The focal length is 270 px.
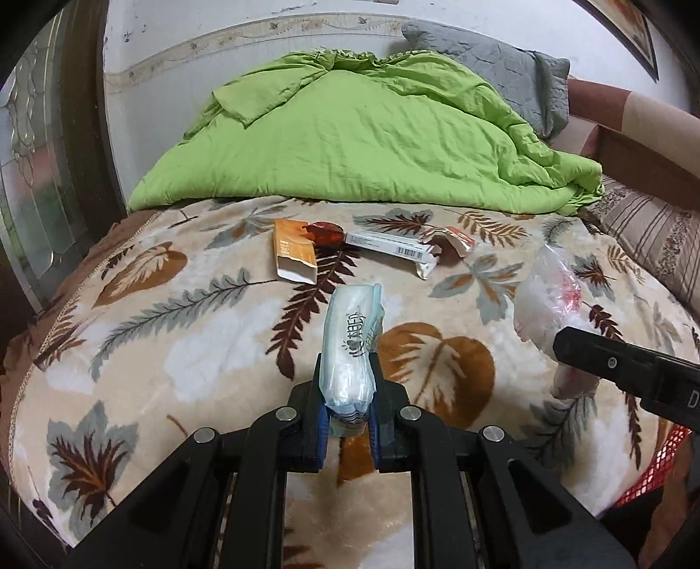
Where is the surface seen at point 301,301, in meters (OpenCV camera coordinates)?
(-0.049, 0.011, 0.273)

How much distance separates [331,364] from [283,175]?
1.608ft

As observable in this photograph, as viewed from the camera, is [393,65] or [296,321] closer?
[296,321]

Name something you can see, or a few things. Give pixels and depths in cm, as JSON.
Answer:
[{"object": "pale blue tissue pack", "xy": [352, 350], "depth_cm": 9.6}, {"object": "white box", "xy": [390, 248], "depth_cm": 32.1}, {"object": "leaf-print blanket", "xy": [175, 350], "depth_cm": 21.0}, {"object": "orange box", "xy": [294, 256], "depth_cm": 28.3}]

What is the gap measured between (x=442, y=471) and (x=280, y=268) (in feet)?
0.864

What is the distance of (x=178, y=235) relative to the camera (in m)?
0.386

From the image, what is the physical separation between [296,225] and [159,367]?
0.240 meters

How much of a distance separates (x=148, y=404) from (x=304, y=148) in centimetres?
51.7

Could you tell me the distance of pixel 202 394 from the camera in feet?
0.580

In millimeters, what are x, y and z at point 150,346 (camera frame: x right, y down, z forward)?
(-198, 55, 211)

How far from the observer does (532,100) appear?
0.613 metres

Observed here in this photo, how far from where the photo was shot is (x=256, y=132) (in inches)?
19.17

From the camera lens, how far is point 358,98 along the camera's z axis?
54.0 cm

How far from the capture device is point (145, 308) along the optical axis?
25.5cm

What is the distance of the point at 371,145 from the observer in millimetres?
529

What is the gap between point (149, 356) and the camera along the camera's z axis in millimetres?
201

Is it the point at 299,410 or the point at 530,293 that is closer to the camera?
the point at 299,410

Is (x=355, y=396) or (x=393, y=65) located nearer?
(x=355, y=396)
